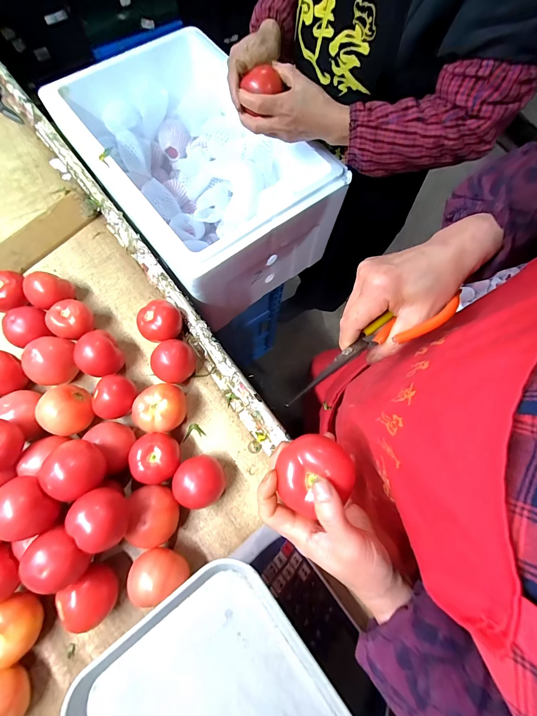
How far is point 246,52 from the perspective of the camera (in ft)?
1.44

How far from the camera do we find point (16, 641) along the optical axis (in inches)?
13.63

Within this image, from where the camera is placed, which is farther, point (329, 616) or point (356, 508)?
point (329, 616)

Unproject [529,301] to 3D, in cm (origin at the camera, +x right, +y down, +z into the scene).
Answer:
(17.9, -3.9, 20.8)

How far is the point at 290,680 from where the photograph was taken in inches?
11.87

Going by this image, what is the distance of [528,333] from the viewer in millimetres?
187

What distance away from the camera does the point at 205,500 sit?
1.296ft

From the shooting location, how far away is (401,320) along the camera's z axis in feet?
0.85

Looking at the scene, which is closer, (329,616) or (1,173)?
(329,616)

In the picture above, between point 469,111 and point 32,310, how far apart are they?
0.68 metres

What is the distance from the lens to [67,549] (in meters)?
0.34

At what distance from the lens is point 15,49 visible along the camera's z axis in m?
1.16

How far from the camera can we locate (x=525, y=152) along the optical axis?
25.5 cm

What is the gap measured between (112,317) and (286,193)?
1.363ft

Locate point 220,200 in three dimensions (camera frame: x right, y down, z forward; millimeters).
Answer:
(-105, -348, 671)

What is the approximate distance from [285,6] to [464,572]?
2.497 ft

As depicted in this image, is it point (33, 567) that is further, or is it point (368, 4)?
point (368, 4)

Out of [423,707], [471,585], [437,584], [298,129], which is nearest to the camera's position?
[471,585]

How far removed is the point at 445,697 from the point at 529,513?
0.17 m

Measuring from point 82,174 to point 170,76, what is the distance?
32.7 cm

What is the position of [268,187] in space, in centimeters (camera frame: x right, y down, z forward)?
(-0.1, -37.4, 66.3)

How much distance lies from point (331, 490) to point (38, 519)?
0.33 m

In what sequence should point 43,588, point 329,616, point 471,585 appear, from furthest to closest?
point 329,616 → point 43,588 → point 471,585
